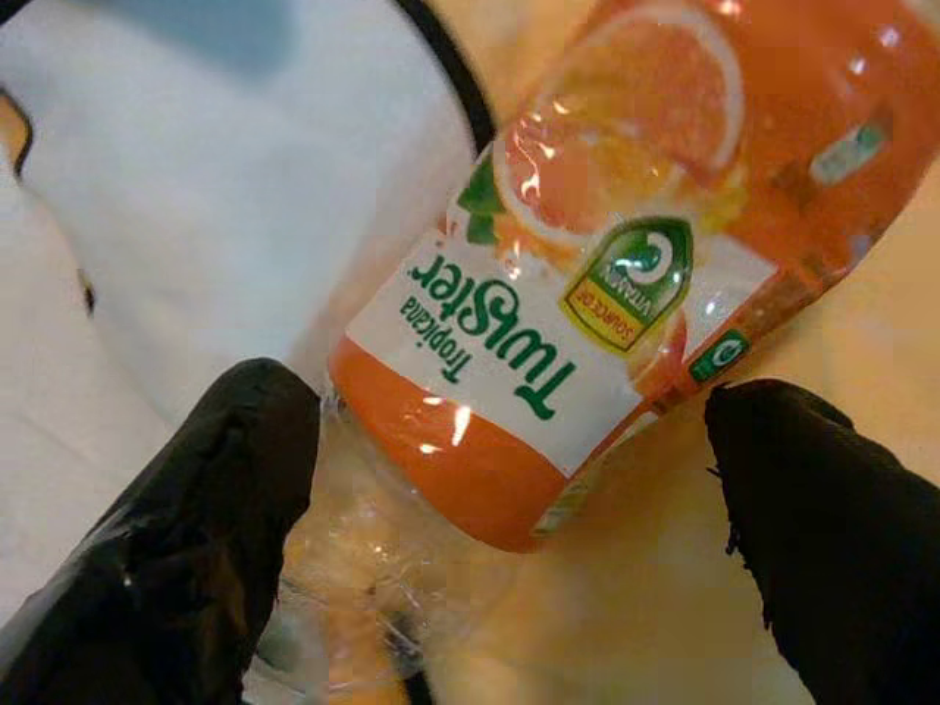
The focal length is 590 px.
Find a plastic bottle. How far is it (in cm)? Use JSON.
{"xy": [713, 154], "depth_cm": 7.7}
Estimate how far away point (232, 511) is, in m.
0.067
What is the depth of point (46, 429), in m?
0.151
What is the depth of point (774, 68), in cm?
7.5
